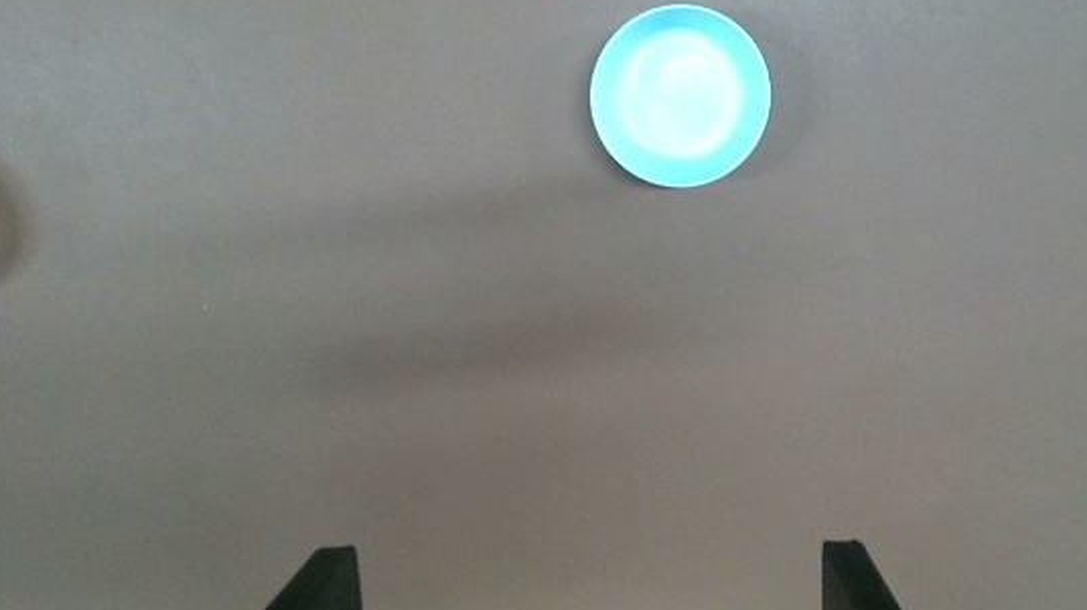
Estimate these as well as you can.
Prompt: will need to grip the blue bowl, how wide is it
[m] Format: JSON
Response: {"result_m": 0.124}

